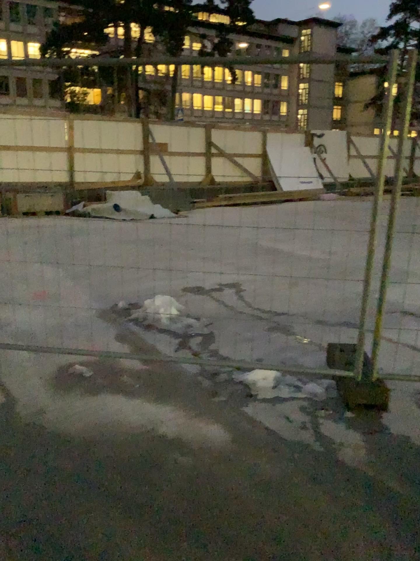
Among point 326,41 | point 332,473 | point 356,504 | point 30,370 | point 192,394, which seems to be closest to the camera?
point 356,504

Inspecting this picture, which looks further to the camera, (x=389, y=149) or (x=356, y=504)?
(x=389, y=149)

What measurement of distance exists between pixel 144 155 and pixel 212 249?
26.9 inches

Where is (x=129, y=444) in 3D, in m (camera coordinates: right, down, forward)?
(-0.41, 0.88, 2.39)

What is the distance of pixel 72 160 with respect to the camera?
2771 millimetres

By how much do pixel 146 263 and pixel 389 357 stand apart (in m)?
1.65

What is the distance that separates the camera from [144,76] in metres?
2.59

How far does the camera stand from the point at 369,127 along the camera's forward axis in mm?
2512

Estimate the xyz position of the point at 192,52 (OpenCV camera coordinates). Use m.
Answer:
(-0.09, -1.21, 2.52)

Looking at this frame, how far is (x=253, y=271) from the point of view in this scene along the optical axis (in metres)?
2.77

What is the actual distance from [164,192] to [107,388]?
129 cm

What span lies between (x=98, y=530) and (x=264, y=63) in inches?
93.3

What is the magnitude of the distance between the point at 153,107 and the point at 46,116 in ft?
2.12

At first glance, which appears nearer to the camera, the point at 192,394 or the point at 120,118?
the point at 120,118

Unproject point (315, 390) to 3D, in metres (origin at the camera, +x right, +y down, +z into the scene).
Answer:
(0.68, 0.75, 2.98)

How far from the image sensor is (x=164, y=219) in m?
2.79

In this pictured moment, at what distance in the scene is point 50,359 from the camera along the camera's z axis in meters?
3.31

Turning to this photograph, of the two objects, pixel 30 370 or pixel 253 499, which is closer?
pixel 253 499

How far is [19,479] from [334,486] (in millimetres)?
1455

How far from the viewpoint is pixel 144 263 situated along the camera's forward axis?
291cm

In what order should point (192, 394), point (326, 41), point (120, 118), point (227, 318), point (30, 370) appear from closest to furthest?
point (326, 41), point (120, 118), point (192, 394), point (30, 370), point (227, 318)

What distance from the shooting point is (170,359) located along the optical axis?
339 centimetres

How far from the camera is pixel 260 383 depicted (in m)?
3.00
